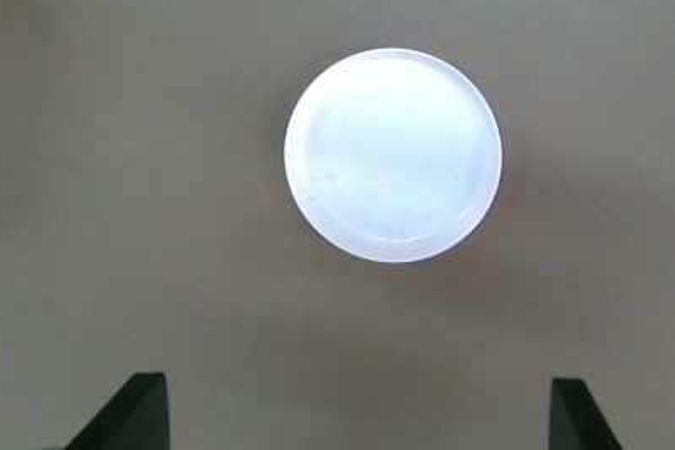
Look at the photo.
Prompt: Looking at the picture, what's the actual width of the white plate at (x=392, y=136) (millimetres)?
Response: 184

